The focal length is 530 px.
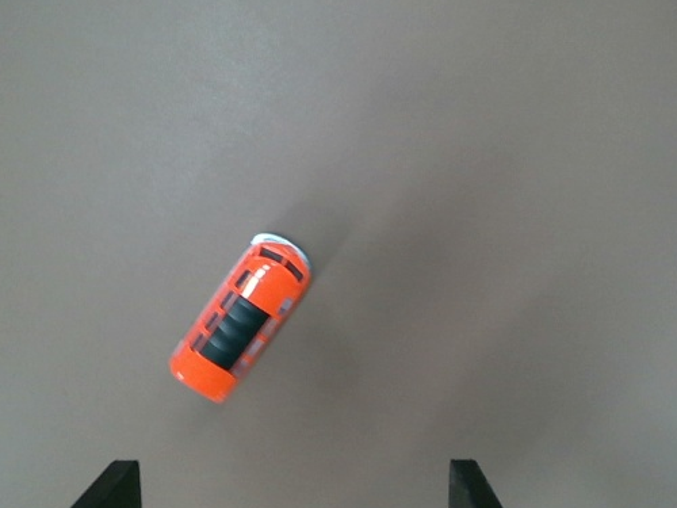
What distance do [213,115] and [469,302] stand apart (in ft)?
0.80

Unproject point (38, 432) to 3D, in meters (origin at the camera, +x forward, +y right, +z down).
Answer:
(0.403, -0.237, 0.141)

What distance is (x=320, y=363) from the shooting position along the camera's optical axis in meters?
0.42

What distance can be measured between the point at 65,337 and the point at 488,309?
33.1cm

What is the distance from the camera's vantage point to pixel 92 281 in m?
0.39

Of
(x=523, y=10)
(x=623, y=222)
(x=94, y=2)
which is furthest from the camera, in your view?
(x=623, y=222)

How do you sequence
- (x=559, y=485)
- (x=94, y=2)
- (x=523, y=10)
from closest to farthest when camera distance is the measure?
(x=94, y=2) → (x=523, y=10) → (x=559, y=485)

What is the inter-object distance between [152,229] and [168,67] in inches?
4.56

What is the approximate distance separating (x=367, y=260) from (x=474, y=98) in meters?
0.14

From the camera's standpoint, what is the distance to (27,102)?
36.2cm

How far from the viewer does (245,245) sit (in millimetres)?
396

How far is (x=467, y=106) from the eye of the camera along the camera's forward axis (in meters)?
0.40

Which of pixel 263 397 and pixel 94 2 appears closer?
pixel 94 2

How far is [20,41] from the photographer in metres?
0.35

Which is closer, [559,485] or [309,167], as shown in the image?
[309,167]

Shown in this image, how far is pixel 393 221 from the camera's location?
404 millimetres

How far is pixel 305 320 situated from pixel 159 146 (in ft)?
0.55

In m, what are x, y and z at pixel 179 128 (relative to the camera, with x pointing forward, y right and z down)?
(0.376, -0.114, -0.090)

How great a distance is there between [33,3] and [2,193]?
0.430 ft

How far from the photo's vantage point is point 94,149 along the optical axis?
14.66 inches

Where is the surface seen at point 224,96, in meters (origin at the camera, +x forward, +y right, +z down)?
(0.376, -0.082, -0.112)

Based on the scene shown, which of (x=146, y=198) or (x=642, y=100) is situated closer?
(x=146, y=198)

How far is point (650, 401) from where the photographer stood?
45.1 centimetres
